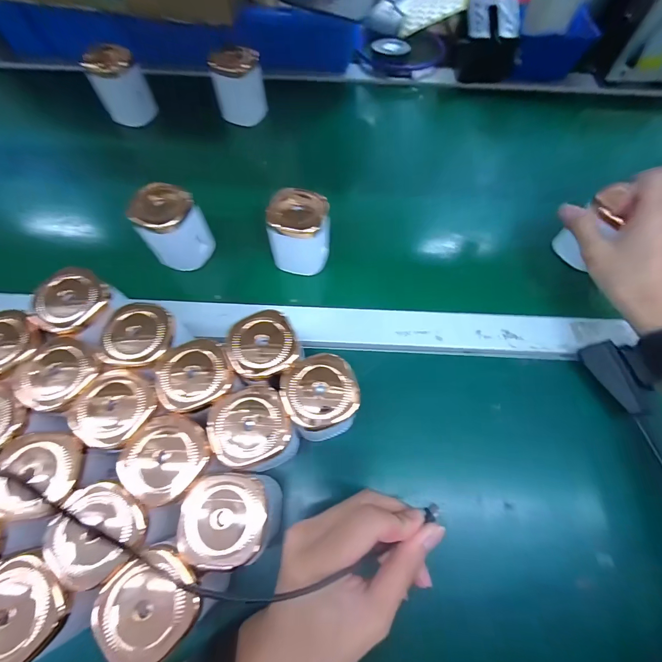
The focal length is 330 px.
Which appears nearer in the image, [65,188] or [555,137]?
[555,137]

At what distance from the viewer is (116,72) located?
427 millimetres

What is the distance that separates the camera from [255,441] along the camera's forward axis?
22.8cm

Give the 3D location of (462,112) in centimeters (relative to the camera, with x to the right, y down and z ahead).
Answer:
(24.8, -41.2, 62.2)

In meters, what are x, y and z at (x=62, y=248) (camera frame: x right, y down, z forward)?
(-0.666, -0.205, 0.820)

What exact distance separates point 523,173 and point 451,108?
192mm

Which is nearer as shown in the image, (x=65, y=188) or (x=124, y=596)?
(x=124, y=596)

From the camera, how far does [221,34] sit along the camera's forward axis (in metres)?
0.441

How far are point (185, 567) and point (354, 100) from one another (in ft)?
2.335

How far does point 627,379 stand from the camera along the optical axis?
29.3cm

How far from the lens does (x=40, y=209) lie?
765 mm

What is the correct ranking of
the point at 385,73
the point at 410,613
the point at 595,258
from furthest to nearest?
the point at 385,73 → the point at 595,258 → the point at 410,613

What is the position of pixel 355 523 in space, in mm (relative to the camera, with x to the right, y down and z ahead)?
(14, 110, 188)

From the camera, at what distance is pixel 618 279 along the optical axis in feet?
0.963

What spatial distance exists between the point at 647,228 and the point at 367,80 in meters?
0.445

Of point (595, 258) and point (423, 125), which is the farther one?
point (423, 125)

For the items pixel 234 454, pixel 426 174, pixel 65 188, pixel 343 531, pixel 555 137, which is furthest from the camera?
pixel 65 188

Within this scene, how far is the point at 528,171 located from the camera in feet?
2.135

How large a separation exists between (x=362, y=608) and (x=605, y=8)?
2.584 feet

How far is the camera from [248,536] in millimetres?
206

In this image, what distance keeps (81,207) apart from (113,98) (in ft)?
1.725

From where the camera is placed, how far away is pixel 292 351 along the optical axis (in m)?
0.259

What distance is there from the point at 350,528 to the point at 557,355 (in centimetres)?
27.7
